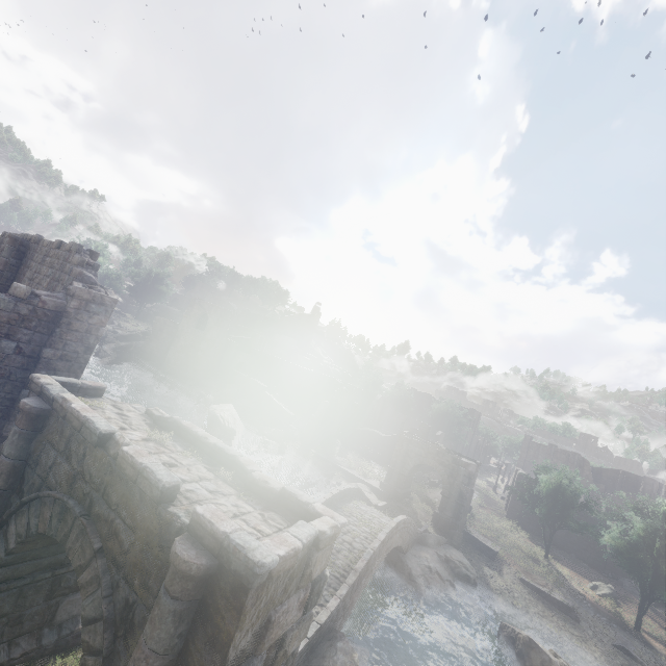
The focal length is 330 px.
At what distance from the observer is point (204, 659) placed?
4.10 meters

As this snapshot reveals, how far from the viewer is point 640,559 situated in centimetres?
2545

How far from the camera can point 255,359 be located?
190 ft

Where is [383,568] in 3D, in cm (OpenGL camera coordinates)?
(328, -1530, -2161)

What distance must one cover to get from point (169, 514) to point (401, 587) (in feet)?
70.4

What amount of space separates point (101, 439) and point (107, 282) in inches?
3297

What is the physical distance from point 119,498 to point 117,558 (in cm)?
85

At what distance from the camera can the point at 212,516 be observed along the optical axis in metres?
4.69

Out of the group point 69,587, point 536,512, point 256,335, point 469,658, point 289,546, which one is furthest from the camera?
point 256,335

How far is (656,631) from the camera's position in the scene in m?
25.9

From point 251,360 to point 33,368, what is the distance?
4682 centimetres

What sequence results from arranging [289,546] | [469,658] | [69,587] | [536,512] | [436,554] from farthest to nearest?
[536,512]
[436,554]
[469,658]
[69,587]
[289,546]

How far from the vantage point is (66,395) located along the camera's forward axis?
7273mm

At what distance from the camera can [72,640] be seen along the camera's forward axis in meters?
8.16

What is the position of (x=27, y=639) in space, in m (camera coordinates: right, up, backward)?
(-6.82, -6.84, -7.43)

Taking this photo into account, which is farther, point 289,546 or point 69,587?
point 69,587

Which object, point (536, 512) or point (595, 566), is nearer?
point (536, 512)

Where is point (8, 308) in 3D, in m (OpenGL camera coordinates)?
(-9.86, 0.74, -10.12)

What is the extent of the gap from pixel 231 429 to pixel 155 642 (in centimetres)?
3138

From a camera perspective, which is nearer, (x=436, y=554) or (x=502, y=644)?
(x=502, y=644)

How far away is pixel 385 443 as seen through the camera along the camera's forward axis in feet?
149

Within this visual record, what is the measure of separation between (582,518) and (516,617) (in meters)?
22.7

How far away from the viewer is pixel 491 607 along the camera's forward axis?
23.0 meters
